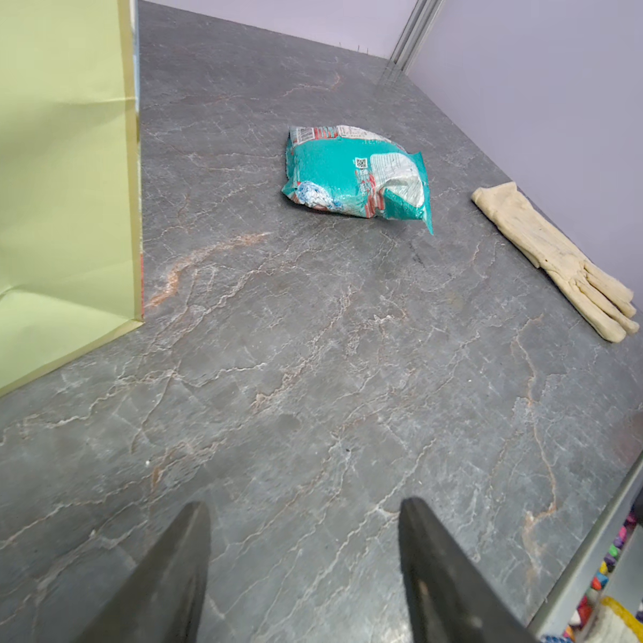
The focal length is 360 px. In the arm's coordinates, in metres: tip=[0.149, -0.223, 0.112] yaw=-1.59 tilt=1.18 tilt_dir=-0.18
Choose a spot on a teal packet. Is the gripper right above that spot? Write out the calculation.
Teal packet: pixel (353, 175)
Where the gripper would land: (214, 574)
Gap right in the picture ≈ 0.084 m
Gap up in the picture ≈ 0.296 m
Picture right, in the arm's axes = (cos(yaw), sin(yaw)) = (cos(-1.59), sin(-1.59)) = (-0.019, -1.000)
Picture up, in the arm's axes = (-sin(yaw), cos(yaw)) = (1.000, -0.019)
Move = gap right * picture right + gap up * picture up = 0.084 * (-0.019, -1.000) + 0.296 * (1.000, -0.019) = (0.294, -0.090) m
Goal = tip + move = (0.149, -0.223) + (0.294, -0.090) = (0.443, -0.313) m
Distance to move = sqrt(0.294^2 + (-0.090)^2) = 0.307 m
Lined up (within 0.02 m)? 0.307 >= 0.02, so no
